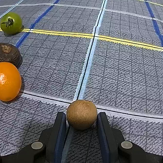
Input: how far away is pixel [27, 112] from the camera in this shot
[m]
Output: 0.134 meters.
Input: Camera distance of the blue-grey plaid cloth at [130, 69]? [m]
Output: 0.169 meters.
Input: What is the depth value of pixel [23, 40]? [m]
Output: Depth: 0.204 meters.
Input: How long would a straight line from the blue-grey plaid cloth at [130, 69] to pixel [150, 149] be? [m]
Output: Close to 0.094 meters.
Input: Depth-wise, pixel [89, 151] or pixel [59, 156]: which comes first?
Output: Pixel [59, 156] is nearer the lens.
